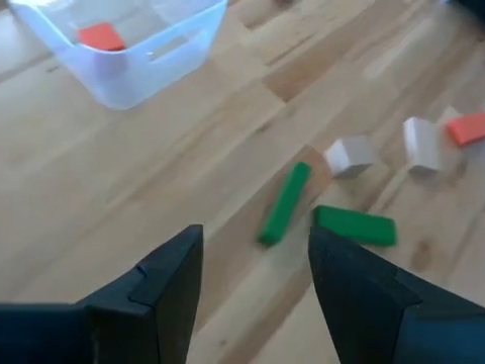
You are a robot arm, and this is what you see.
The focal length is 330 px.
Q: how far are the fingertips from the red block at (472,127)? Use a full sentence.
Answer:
Measured at the fingertips, my distance to the red block at (472,127) is 389 mm.
